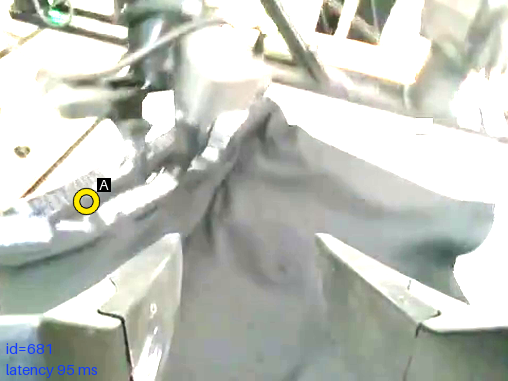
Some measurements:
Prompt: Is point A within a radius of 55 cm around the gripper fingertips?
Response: yes

